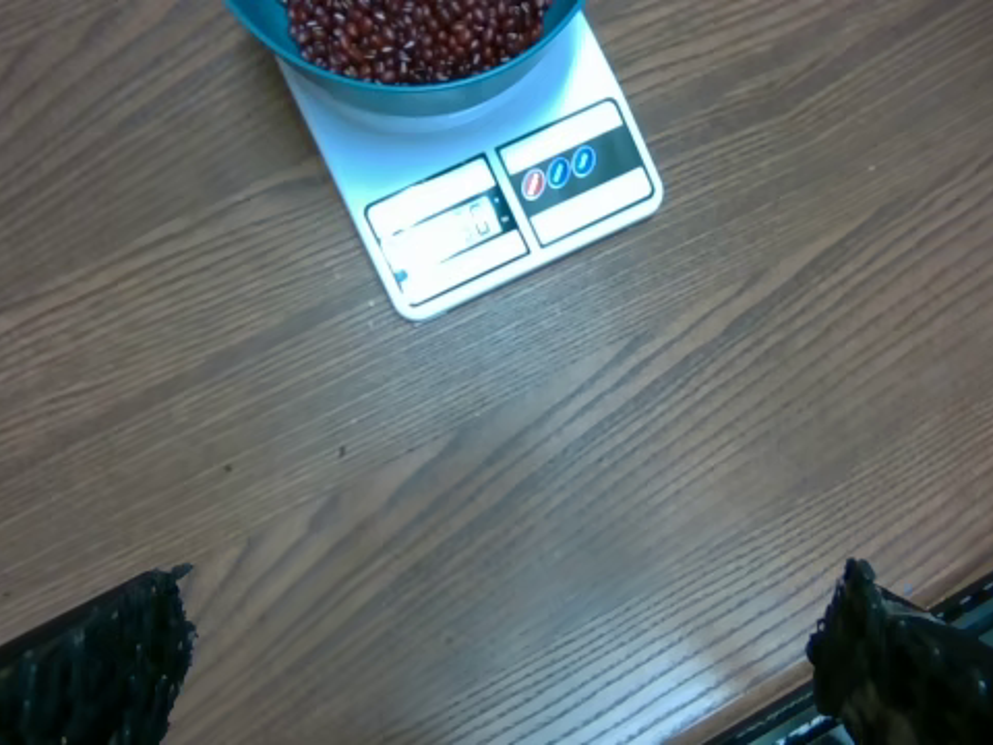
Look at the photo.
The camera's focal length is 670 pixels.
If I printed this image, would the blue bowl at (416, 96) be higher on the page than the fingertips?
yes
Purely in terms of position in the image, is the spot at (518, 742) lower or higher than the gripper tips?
lower
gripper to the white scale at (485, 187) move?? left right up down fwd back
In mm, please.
16 mm left / 8 mm up / 275 mm forward
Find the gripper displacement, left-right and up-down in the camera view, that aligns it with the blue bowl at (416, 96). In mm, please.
39 mm left / 55 mm up
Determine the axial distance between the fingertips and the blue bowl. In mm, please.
about 211 mm
